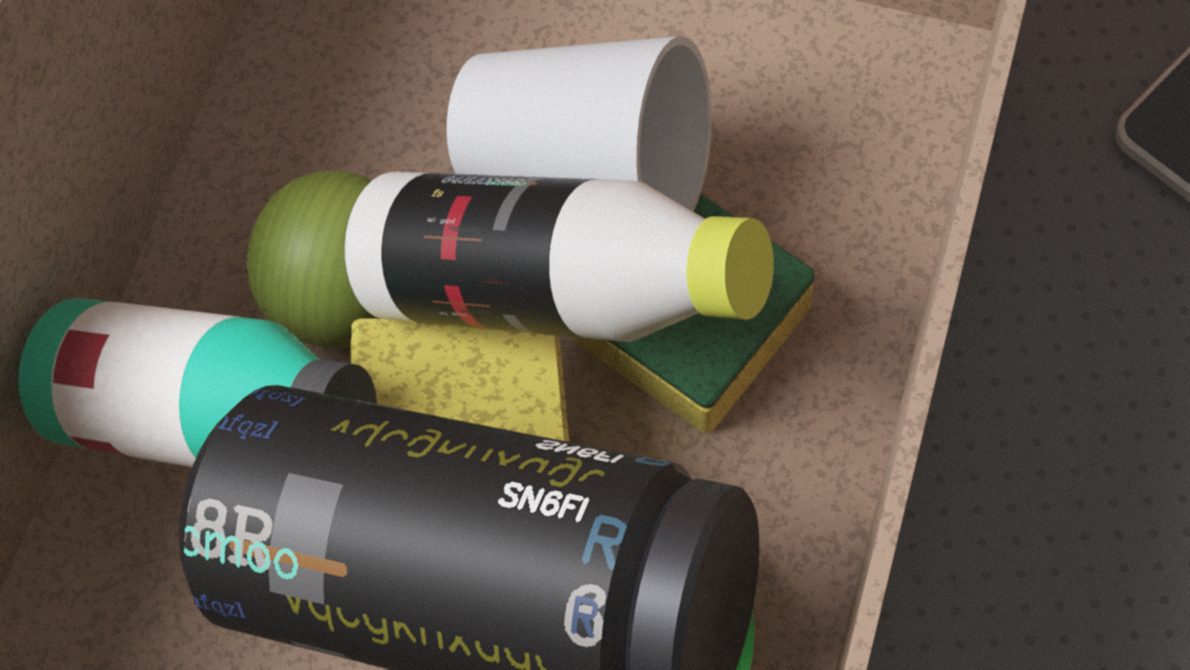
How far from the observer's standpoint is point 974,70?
0.74 m

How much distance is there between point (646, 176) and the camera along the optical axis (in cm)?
69.4

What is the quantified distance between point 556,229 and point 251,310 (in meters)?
0.18

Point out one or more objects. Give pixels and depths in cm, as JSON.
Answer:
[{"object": "jar", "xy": [461, 543], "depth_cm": 49.6}]

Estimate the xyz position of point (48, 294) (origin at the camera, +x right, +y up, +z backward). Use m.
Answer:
(-0.187, 0.014, -0.661)

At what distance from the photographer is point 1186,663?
2.152ft

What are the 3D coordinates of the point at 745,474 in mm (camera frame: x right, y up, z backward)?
(54, -49, -686)

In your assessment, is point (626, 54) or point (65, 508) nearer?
point (626, 54)

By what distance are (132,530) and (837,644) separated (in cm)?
25.3

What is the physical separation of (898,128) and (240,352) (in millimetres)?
276

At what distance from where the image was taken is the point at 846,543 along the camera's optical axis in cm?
67.5

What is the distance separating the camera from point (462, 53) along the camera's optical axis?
75.8cm

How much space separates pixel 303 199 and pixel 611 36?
0.514 feet

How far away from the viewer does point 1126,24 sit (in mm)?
753

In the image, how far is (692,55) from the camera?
2.203 ft

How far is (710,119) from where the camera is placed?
0.69 m

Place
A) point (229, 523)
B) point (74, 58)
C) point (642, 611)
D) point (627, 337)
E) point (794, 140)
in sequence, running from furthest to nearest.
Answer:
point (794, 140) → point (74, 58) → point (627, 337) → point (229, 523) → point (642, 611)

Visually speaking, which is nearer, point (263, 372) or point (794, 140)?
point (263, 372)
